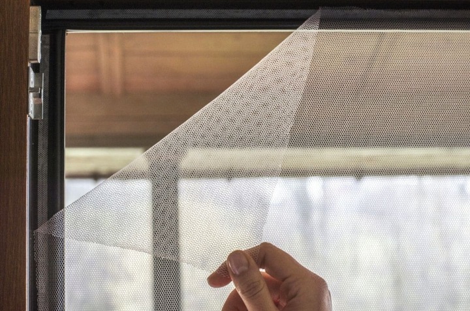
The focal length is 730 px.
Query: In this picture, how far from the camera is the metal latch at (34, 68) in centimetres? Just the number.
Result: 71.9
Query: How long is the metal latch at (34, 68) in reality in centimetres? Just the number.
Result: 10.5
